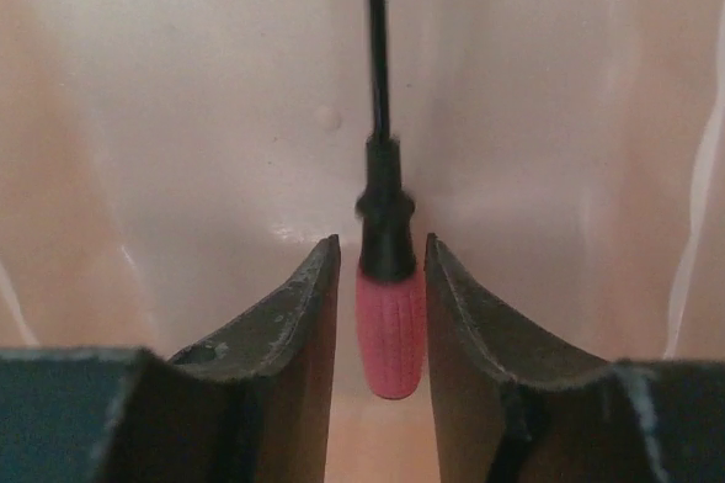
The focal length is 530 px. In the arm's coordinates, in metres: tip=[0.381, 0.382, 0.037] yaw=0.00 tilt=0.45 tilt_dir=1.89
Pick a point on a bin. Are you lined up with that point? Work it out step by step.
Bin: at (110, 78)
Going straight down, the gripper lands at: (382, 247)
Gap right in the image ≈ -0.081 m
Gap up in the image ≈ 0.042 m
Image right, in the arm's axes = (cos(yaw), sin(yaw)) = (cos(0.00), sin(0.00)) = (1.000, 0.000)
Image up, in the arm's axes = (-sin(yaw), cos(yaw)) = (0.000, 1.000)
Move = gap right × image right + gap up × image up = -0.081 × (1.000, 0.000) + 0.042 × (0.000, 1.000) = (-0.081, 0.042) m
Target = tip + move = (0.381, 0.382) + (-0.081, 0.042) = (0.300, 0.424) m
Distance to move = √((-0.081)² + 0.042²) = 0.091 m
Lined up (within 0.02 m)? 0.091 ≥ 0.02, so no
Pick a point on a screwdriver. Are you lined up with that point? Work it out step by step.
Screwdriver: at (392, 328)
Going straight down, the gripper lands at: (382, 247)
Gap right in the image ≈ 0.005 m
Gap up in the image ≈ -0.018 m
Image right, in the arm's axes = (cos(yaw), sin(yaw)) = (cos(0.00), sin(0.00)) = (1.000, 0.000)
Image up, in the arm's axes = (-sin(yaw), cos(yaw)) = (0.000, 1.000)
Move = gap right × image right + gap up × image up = 0.005 × (1.000, 0.000) + (-0.018) × (0.000, 1.000) = (0.005, -0.018) m
Target = tip + move = (0.381, 0.382) + (0.005, -0.018) = (0.386, 0.364) m
Distance to move = √(0.005² + (-0.018)²) = 0.019 m
Lined up (within 0.02 m)? 0.019 < 0.02, so yes
